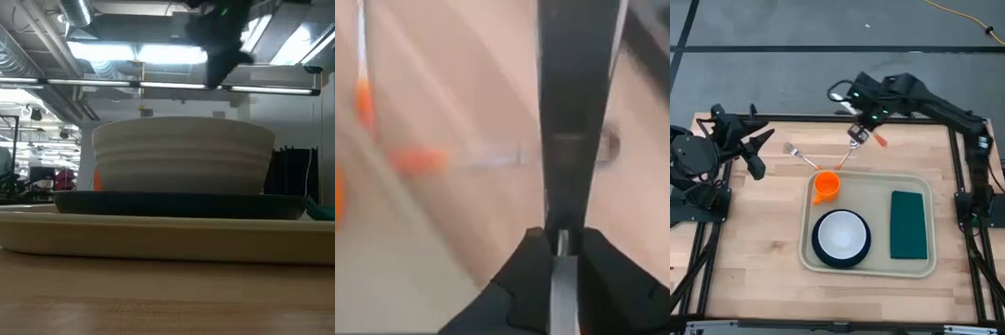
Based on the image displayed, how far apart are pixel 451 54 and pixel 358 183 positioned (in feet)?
0.438

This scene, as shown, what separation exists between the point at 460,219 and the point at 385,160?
7.8cm

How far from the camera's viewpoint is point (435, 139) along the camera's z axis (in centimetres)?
35.0

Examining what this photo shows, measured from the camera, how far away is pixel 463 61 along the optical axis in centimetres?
35.1

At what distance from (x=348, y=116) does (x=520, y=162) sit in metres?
0.147

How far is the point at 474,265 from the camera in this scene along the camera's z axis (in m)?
0.343

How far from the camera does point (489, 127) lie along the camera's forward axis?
13.77 inches

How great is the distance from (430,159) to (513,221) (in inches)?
3.47

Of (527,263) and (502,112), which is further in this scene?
(502,112)

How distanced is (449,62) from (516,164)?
0.104 metres

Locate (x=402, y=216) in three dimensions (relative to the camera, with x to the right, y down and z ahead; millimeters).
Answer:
(-83, 41, 346)

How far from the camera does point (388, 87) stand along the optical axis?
35.1cm

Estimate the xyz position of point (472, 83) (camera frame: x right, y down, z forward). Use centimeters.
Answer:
(-2.5, -7.1, 35.0)

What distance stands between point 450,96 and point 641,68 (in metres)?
0.166

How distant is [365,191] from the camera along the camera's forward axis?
34.7cm

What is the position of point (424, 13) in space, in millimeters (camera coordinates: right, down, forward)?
(-66, -130, 352)

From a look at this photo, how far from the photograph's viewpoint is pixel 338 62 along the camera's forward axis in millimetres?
352

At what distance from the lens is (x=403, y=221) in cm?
34.6

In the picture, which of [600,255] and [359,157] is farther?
[359,157]

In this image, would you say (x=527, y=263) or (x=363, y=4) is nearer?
(x=527, y=263)

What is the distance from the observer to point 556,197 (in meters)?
0.095
